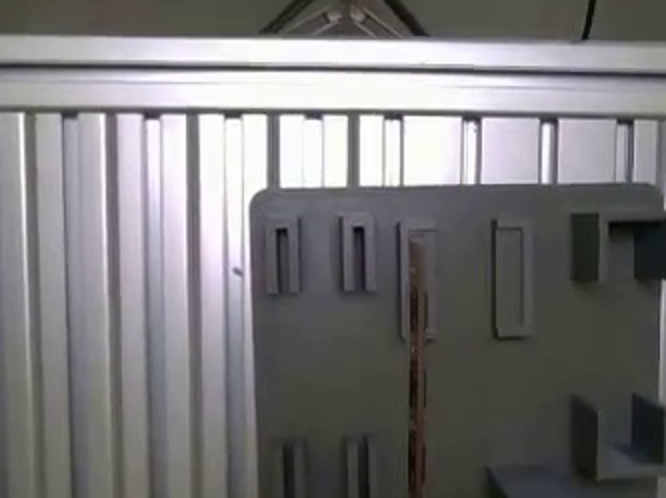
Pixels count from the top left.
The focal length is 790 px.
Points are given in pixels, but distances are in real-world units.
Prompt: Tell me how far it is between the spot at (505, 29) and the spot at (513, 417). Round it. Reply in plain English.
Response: ~36 inches

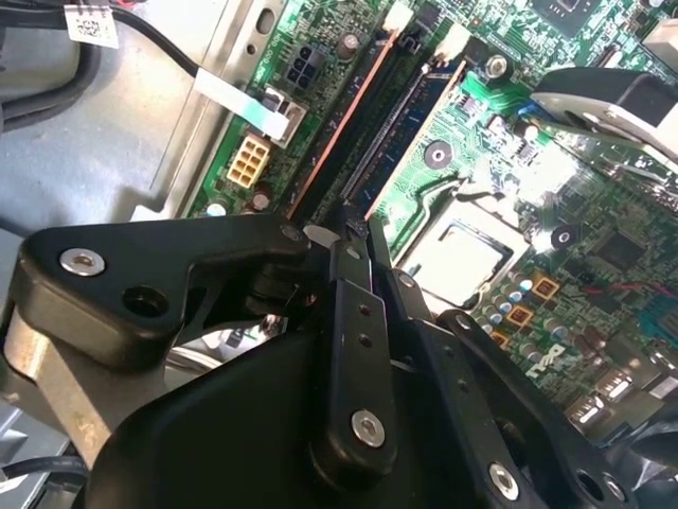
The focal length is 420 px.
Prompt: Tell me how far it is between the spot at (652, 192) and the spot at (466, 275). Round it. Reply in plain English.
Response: ~3 inches

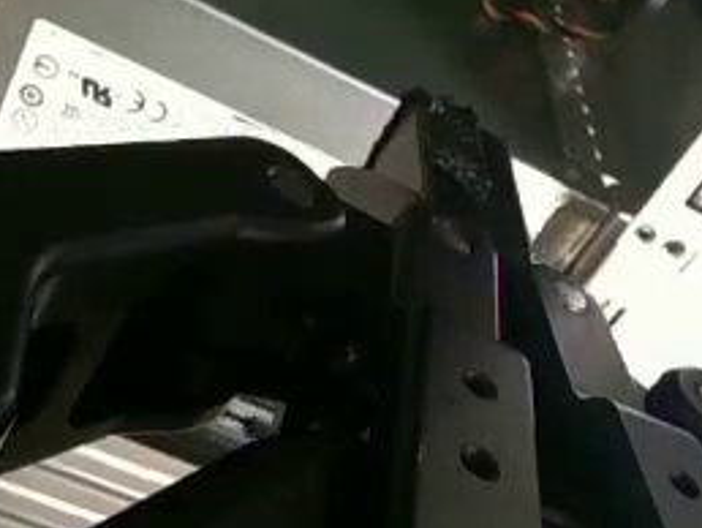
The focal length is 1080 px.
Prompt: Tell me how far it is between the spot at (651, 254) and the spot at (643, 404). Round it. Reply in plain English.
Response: ~4 inches

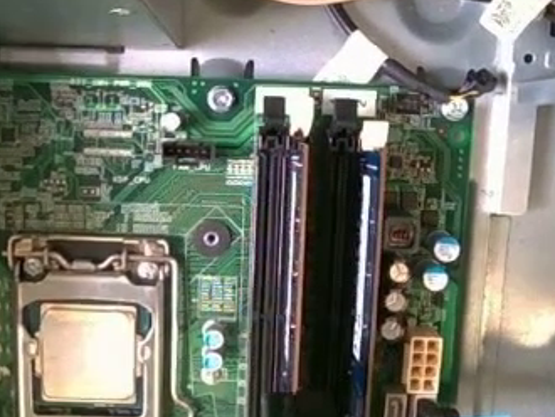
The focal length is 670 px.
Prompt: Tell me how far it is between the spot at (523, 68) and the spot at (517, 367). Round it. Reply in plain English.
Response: ~4 inches

